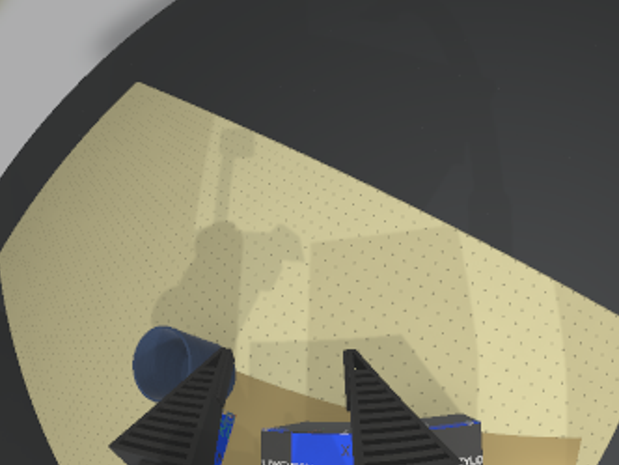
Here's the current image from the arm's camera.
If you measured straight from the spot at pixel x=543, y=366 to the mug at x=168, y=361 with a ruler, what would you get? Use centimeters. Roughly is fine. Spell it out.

Thirty-seven centimetres

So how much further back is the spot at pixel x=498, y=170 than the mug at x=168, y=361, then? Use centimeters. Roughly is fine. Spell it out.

Eighty-one centimetres

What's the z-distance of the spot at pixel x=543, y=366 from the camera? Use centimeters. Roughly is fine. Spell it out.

Twenty-four centimetres

